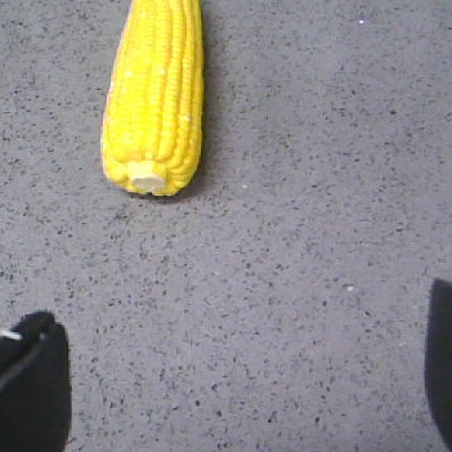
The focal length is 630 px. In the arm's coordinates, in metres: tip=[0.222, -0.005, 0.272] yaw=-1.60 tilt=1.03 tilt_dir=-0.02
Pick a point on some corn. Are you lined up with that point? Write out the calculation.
Corn: at (155, 79)
Going straight down, the gripper lands: below the image
Offset right in the image ≈ -0.050 m
Offset up in the image ≈ 0.199 m
Image right, in the arm's axes = (cos(yaw), sin(yaw)) = (cos(-1.60), sin(-1.60)) = (-0.029, -1.000)
Image up, in the arm's axes = (-sin(yaw), cos(yaw)) = (1.000, -0.029)
Move = offset right × image right + offset up × image up = -0.050 × (-0.029, -1.000) + 0.199 × (1.000, -0.029) = (0.200, 0.044) m
Goal = tip + move = (0.222, -0.005) + (0.200, 0.044) = (0.422, 0.039) m
Length of the move = √(0.200² + 0.044²) = 0.205 m
Lined up (within 0.02 m)? 0.205 ≥ 0.02, so no
